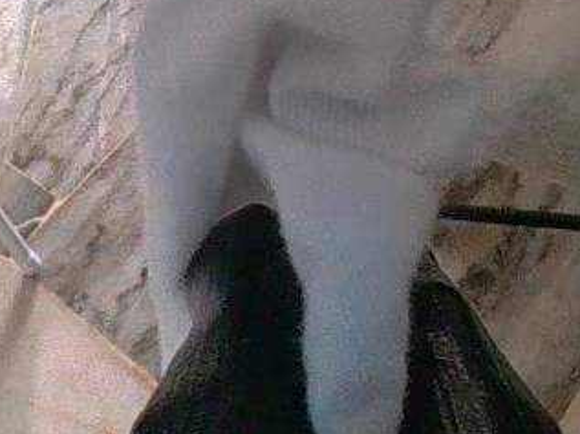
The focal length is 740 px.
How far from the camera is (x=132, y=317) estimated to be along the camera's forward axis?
2.685 feet

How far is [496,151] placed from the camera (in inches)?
33.77

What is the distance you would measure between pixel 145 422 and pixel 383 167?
0.034 meters

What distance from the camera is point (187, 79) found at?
83 millimetres

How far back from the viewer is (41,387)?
0.796m

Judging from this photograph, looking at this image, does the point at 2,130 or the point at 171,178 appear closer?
the point at 171,178

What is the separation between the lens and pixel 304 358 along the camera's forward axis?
0.061 meters

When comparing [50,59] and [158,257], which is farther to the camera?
[50,59]

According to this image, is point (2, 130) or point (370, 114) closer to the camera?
point (370, 114)

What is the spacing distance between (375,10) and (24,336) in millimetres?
823

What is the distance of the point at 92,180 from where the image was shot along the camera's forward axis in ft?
2.952

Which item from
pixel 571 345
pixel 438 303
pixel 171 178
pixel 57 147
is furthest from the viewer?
pixel 57 147

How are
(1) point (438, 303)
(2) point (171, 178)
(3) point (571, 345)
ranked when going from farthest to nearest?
(3) point (571, 345), (2) point (171, 178), (1) point (438, 303)

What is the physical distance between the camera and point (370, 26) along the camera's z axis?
78 millimetres

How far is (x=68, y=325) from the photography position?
0.823 metres

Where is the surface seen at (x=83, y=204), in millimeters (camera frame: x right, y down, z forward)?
(-252, -15, 886)

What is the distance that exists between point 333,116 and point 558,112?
853 mm

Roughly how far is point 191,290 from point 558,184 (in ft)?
2.659

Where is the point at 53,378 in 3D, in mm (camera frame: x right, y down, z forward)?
(-261, 178, 799)

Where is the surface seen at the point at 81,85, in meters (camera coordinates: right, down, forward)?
(-0.275, -0.173, 0.960)

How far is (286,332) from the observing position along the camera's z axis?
0.063 m

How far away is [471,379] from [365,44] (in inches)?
1.45

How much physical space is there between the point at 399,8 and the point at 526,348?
73.1cm
